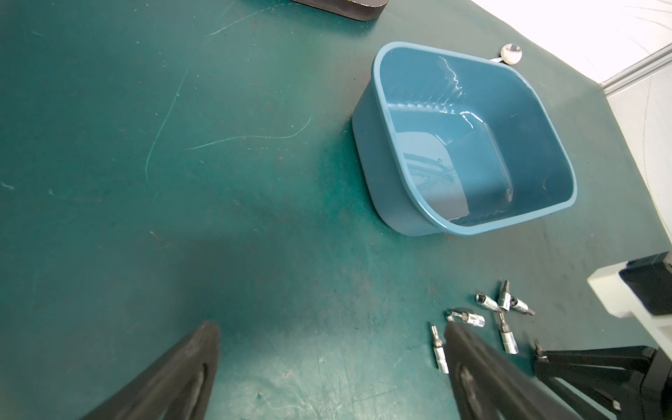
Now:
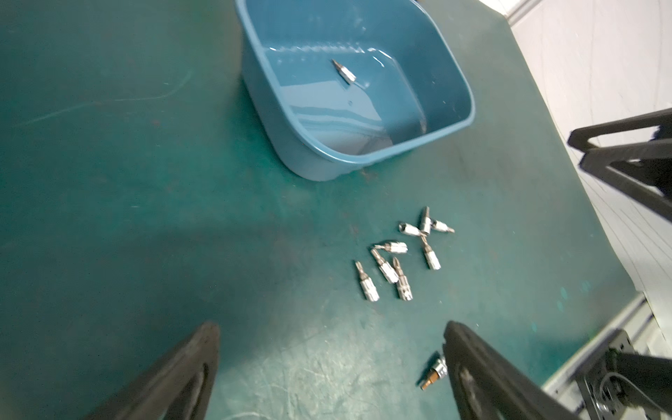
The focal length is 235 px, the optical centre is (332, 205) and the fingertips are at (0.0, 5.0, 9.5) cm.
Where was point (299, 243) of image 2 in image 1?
[380, 292]
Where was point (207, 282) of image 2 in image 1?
[300, 312]
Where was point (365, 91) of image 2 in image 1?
[446, 148]
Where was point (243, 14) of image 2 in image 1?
[376, 70]
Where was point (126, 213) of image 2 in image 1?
[249, 234]
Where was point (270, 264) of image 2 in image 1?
[353, 307]
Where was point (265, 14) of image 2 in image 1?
[390, 72]
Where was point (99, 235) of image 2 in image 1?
[228, 250]
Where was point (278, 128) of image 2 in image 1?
[382, 176]
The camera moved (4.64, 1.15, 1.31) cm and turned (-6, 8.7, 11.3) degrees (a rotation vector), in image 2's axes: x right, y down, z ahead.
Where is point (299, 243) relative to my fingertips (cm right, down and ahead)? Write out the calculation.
Same point in image 1: (380, 292)
Lens distortion: small
With the camera's turn undone = (380, 292) rotated by (6, -8.7, -11.3) degrees = (356, 256)
Shift in x = 356 − 299 = 57 px
Pixels from centre = 356 − 332 = 24 px
Depth = (focal length × move right − pixels from centre × move ahead) / shift = (235 × 4.64 − 24 × 1.31) / 57 = (1090.4 − 31.44) / 57 = 1058.96 / 57 = 18.6 cm
Right of the camera ≈ -2.7 cm
Down from the camera ≈ 2.8 cm
From the fingertips = (right, down, depth) − fingertips = (-2.7, 2.8, 18.6) − (0.0, 5.0, 9.5) = (-2.7, -2.2, 9.1) cm
Between the fingers? no
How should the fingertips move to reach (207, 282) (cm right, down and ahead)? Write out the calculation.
Same point in image 1: (300, 312)
Lens distortion: small
With the camera's turn undone = (300, 312) rotated by (6, -8.7, -11.3) degrees = (284, 293)
Shift in x = 284 − 207 = 77 px
Pixels from centre = 284 − 332 = -48 px
Depth = (focal length × move right − pixels from centre × move ahead) / shift = (235 × 4.64 − (-48) × 1.31) / 77 = (1090.4 − (-62.88)) / 77 = 1153.28 / 77 = 15.0 cm
Right of the camera ≈ -8.0 cm
Down from the camera ≈ 4.6 cm
From the fingertips = (right, down, depth) − fingertips = (-8.0, 4.6, 15.0) − (0.0, 5.0, 9.5) = (-8.0, -0.4, 5.5) cm
Between the fingers? no
